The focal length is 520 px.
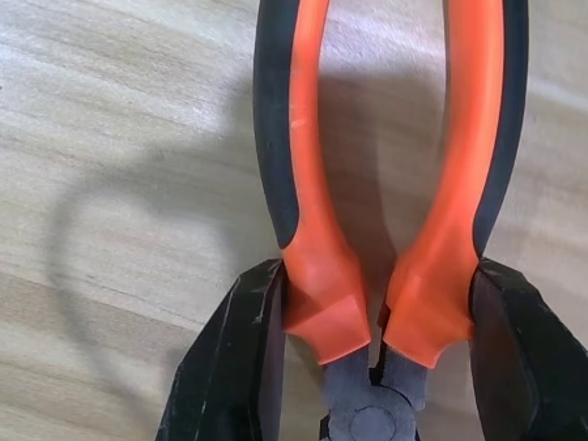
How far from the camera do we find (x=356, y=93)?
0.378 feet

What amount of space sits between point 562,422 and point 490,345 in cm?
2.6

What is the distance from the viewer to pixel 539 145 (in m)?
0.113

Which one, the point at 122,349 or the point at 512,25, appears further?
the point at 122,349

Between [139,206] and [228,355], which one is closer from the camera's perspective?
[228,355]

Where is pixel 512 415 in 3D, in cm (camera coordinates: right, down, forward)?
(3.6, 3.2, 8.1)

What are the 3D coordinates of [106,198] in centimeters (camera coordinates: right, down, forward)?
(-4.2, -0.5, 12.1)

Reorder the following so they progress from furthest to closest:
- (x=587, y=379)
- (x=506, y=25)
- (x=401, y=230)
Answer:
(x=401, y=230)
(x=506, y=25)
(x=587, y=379)

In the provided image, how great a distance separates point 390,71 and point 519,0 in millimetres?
29

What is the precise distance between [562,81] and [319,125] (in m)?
0.055

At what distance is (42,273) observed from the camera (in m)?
0.123

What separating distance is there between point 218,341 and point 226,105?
0.054 metres

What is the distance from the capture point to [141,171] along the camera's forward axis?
0.120m

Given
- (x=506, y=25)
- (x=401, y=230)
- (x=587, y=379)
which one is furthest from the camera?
(x=401, y=230)

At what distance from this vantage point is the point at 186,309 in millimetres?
122

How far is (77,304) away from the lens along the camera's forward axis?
123 mm

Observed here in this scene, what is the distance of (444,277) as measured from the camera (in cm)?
10.5

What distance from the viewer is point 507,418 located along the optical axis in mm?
84

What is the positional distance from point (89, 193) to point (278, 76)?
0.174ft

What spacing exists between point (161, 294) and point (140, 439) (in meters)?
0.037

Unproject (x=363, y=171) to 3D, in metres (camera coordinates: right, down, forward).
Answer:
(0.016, -0.011, 0.117)

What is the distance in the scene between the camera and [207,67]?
0.117m
